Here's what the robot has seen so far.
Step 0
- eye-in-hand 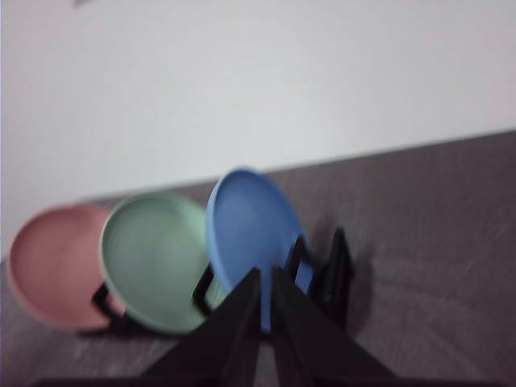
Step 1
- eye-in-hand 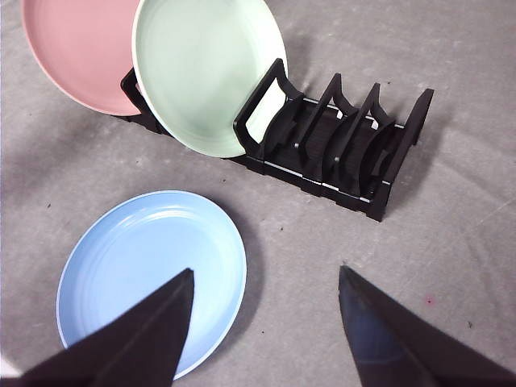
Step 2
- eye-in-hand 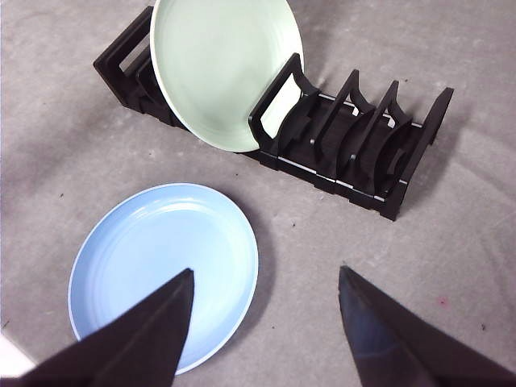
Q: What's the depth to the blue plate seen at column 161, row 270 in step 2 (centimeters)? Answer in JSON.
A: {"result_cm": 39.0}
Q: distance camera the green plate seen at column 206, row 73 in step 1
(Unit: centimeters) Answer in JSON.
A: {"result_cm": 40.6}
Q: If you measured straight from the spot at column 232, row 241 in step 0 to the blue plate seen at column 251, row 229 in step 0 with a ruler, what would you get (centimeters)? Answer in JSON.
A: {"result_cm": 4.5}
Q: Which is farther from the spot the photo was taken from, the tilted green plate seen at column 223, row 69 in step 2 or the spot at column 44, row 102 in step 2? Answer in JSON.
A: {"result": "spot at column 44, row 102 in step 2"}
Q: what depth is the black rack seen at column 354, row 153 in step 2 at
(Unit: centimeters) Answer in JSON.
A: {"result_cm": 33.7}
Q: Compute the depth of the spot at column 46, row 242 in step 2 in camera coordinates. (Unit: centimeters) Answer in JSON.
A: {"result_cm": 43.5}
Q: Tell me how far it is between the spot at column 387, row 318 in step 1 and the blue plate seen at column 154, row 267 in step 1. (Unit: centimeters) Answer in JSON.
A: {"result_cm": 34.7}
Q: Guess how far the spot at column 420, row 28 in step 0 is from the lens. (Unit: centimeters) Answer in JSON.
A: {"result_cm": 63.6}
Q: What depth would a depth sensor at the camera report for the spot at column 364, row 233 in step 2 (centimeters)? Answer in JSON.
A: {"result_cm": 37.9}
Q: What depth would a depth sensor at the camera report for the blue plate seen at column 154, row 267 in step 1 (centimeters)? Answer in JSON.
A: {"result_cm": 39.5}
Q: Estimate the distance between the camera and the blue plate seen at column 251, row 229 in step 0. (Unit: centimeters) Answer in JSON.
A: {"result_cm": 44.5}
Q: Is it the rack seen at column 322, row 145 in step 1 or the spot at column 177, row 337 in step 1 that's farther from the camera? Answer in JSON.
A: {"result": "rack seen at column 322, row 145 in step 1"}
